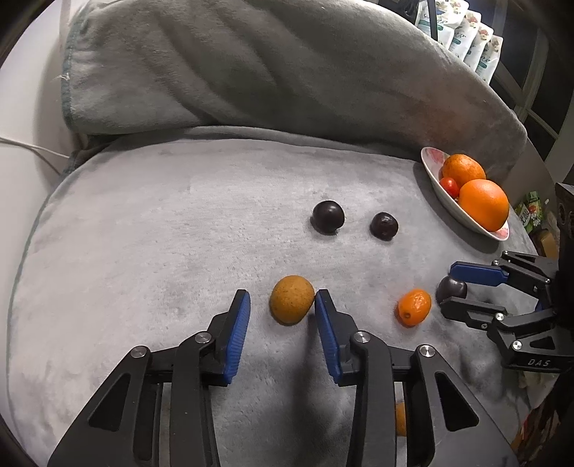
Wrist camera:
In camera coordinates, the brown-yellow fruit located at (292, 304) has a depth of 0.112 metres.
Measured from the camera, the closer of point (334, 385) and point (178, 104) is point (334, 385).
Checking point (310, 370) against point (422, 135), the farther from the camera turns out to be point (422, 135).
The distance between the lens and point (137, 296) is 0.111 metres.
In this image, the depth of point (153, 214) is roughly 0.149 metres.
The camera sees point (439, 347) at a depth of 0.117 metres.
